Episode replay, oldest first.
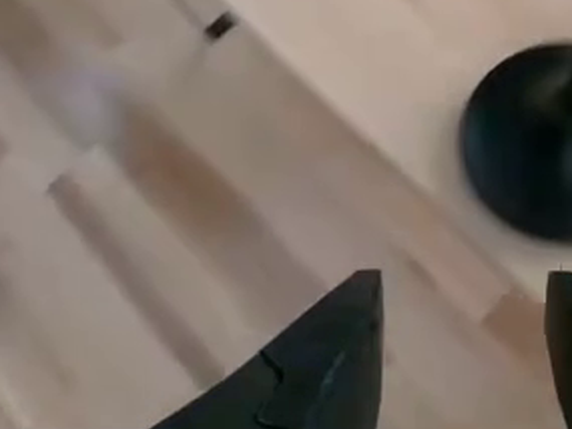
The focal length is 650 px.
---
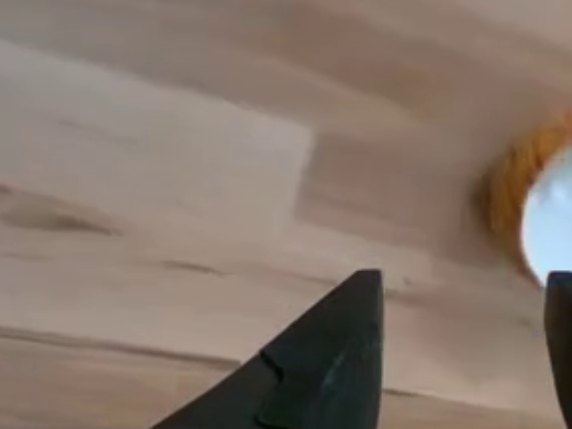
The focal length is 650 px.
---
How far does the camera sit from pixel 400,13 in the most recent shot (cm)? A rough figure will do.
21 cm.

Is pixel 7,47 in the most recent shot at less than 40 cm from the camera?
Yep.

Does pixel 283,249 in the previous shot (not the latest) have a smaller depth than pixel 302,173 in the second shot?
Nope.

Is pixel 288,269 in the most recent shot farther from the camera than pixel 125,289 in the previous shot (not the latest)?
Nope.

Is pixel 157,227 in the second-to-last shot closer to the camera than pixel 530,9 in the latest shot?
Nope.

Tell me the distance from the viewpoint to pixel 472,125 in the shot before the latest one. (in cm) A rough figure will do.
20 cm.

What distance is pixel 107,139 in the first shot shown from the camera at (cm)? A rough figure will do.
44 cm.

